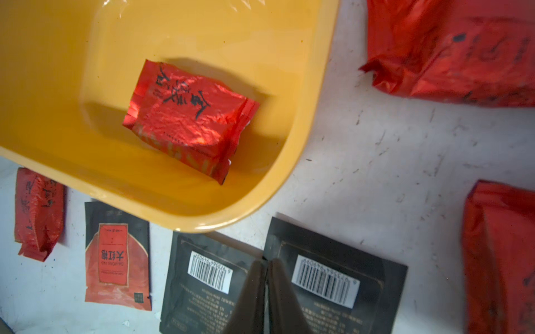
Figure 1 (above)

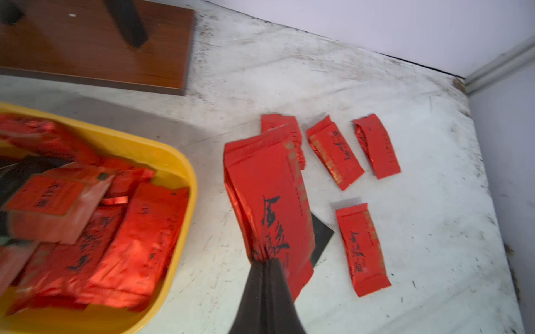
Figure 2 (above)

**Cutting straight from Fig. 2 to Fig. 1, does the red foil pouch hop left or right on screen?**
left

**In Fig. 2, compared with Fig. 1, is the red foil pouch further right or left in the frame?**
right

